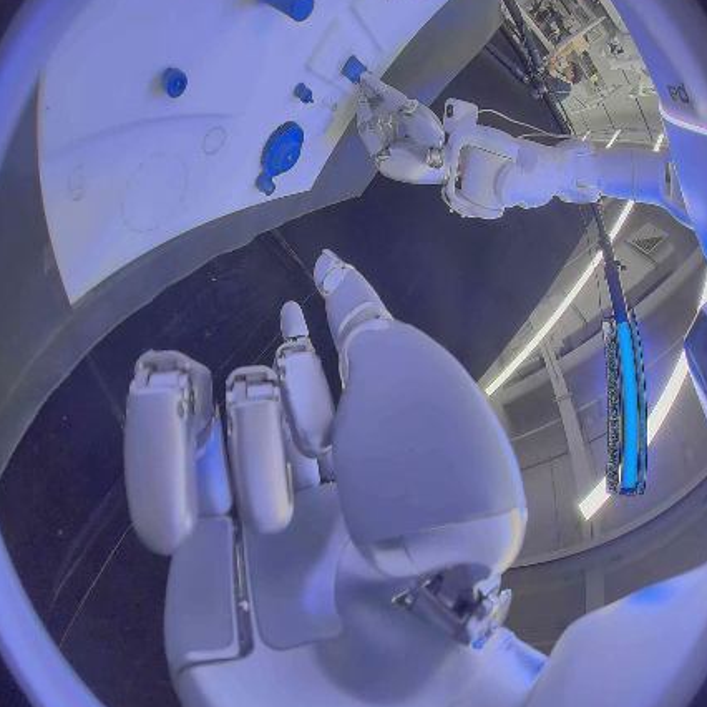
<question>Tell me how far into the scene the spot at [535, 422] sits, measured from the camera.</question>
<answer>Estimated at 1.971 meters.</answer>
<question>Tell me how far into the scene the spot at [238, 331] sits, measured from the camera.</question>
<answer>Estimated at 0.747 meters.</answer>
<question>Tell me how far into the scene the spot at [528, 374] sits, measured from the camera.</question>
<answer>Estimated at 2.143 meters.</answer>
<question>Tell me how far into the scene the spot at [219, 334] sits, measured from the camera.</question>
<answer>Estimated at 0.694 meters.</answer>
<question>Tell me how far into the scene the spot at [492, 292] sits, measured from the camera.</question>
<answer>Estimated at 0.902 meters.</answer>
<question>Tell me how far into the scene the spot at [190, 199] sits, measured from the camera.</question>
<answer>Estimated at 0.166 meters.</answer>
